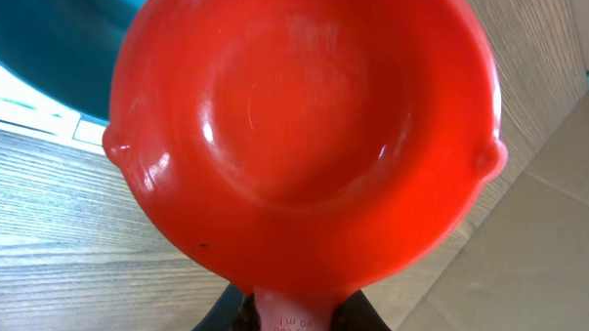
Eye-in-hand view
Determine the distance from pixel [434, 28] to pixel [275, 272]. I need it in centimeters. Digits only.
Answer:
7.1
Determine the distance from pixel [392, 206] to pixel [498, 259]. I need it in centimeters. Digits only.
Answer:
80.8
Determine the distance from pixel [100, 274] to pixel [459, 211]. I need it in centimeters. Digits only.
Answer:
34.1
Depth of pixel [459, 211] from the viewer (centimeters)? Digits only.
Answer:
8.2
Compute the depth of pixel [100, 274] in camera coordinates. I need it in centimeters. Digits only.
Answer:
31.2
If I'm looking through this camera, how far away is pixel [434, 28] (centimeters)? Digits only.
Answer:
7.5
